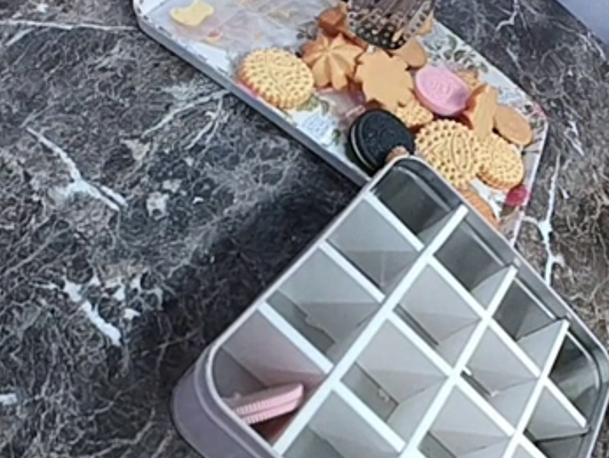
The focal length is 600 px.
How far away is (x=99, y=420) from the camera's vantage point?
9.47 inches

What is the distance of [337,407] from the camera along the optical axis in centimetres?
24.4

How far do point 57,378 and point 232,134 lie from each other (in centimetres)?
17.5

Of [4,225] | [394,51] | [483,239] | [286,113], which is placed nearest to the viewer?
[4,225]

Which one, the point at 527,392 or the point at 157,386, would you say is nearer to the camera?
the point at 157,386

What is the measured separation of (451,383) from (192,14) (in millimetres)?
272

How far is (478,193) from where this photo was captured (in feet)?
1.339

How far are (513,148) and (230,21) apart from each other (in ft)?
0.762

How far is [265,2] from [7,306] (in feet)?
0.892

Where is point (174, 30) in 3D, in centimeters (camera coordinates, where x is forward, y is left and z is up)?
(35.9, 8.0, 12.5)

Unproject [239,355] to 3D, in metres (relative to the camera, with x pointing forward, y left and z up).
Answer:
(0.256, 0.028, -0.055)

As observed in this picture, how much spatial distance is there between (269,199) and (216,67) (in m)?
0.091

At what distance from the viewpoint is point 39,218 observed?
10.83 inches

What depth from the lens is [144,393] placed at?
25.5 cm

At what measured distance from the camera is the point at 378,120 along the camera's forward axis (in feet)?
1.247

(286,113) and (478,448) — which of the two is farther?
(286,113)

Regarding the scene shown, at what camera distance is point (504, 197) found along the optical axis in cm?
42.2

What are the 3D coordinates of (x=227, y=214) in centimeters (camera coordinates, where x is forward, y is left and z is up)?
(32.2, 4.1, 0.8)

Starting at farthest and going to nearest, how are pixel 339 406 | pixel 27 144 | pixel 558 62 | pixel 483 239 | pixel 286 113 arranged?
1. pixel 558 62
2. pixel 286 113
3. pixel 483 239
4. pixel 27 144
5. pixel 339 406

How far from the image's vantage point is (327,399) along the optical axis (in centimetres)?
24.4

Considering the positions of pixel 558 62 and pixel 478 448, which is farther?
pixel 558 62

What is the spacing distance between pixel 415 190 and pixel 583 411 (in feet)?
0.518

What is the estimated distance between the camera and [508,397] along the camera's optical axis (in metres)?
0.292
